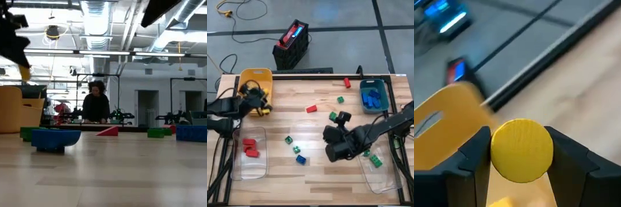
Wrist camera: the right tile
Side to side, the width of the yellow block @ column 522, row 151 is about 2.9 cm.
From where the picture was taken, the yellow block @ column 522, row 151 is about 8.5 cm away.
